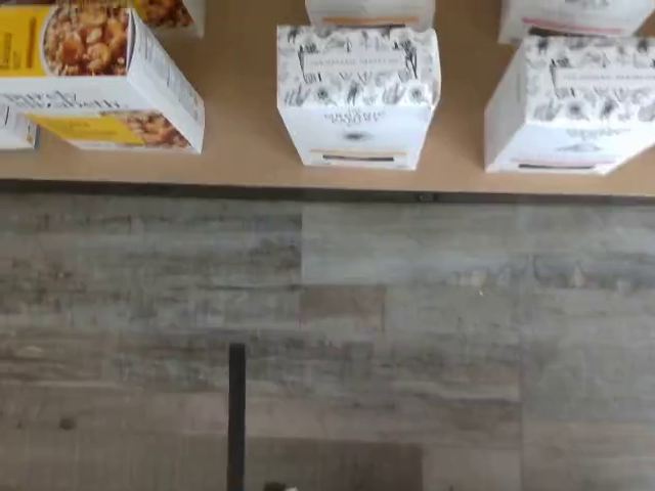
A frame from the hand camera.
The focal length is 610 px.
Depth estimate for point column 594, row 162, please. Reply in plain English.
It's roughly 57.4 cm from the lens.
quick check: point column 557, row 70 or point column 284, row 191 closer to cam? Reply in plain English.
Point column 557, row 70 sits closer.
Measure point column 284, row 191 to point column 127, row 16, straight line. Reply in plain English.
Around 28.8 cm.
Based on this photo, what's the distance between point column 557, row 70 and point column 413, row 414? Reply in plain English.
About 39.5 cm.
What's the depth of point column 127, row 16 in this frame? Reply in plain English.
Somewhere near 46.7 cm.
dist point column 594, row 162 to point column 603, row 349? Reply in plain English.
Around 22.4 cm, point to point.
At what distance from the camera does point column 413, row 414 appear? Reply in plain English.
The depth is 68.7 cm.
